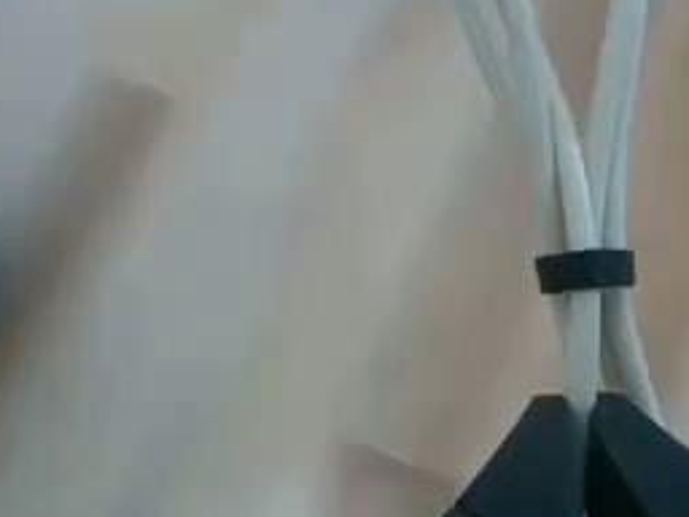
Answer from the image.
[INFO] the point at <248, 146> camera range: 280 mm
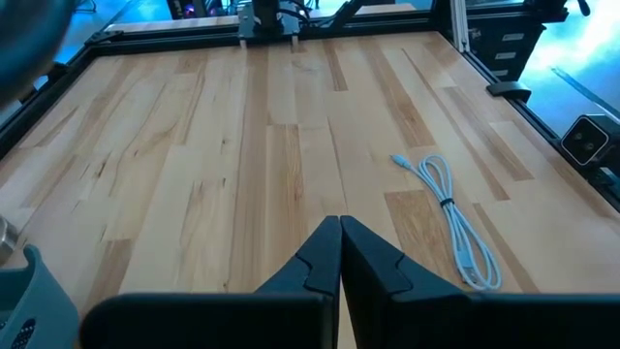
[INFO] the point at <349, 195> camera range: 349 mm
